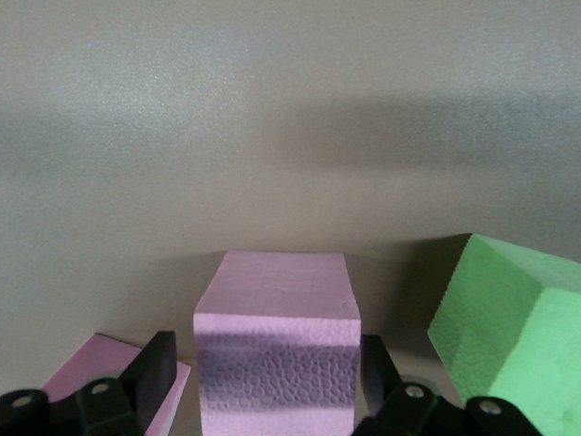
Could you estimate how far the spot at (135, 308) is from the camera? I need it in metres. 0.202 m.
Give me the direct distance from the brown table at (269, 132) to the spot at (569, 29). I need it in metres. 0.135 m.
Is the green foam cube at (518, 323) less than 0.06 m out from the lens? No.
How far apart, point to point, are the green foam cube at (518, 323) and the matte pink foam cube at (277, 361)? I need it in metres. 0.088 m.
The matte pink foam cube at (277, 361) and the brown table at (269, 132): which is further from the camera? The brown table.
what is distance of the spot at (477, 207) to the camera
I need it in metres. 0.176 m.
